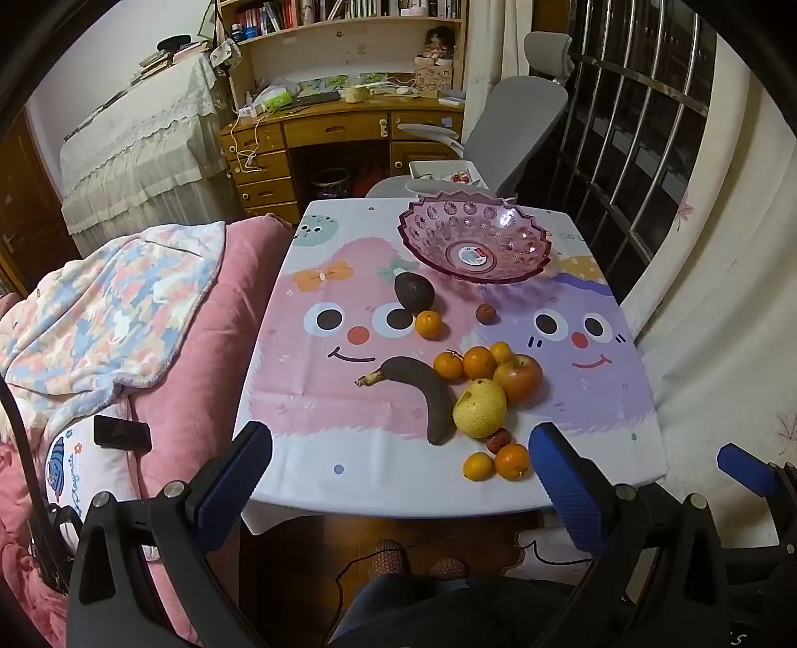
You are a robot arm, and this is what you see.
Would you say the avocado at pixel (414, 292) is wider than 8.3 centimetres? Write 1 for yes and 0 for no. 0
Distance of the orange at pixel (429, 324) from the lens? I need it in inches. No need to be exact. Approx. 17 inches
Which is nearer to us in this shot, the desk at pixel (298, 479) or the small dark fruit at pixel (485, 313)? The desk
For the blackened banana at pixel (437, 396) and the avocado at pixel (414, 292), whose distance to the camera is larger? The avocado
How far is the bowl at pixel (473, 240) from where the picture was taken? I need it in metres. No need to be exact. Approx. 0.59 metres
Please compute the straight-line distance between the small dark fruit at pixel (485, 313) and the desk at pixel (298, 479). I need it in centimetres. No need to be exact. Approx. 36 centimetres
